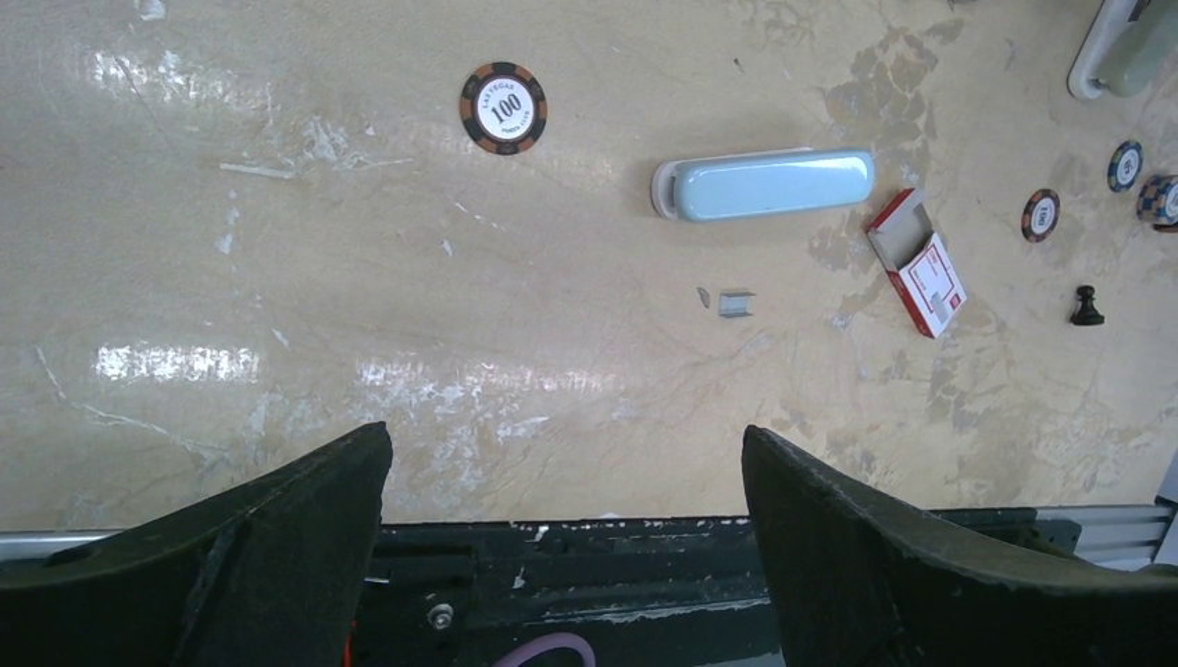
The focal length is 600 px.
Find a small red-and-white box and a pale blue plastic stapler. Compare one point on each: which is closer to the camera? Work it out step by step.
Small red-and-white box: pixel (906, 242), depth ≈ 39.0 cm
Pale blue plastic stapler: pixel (795, 179), depth ≈ 28.8 cm
Compare the depths: 28.8 < 39.0
Closer: pale blue plastic stapler
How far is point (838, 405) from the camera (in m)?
0.412
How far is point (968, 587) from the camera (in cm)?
6.0
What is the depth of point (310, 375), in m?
0.268
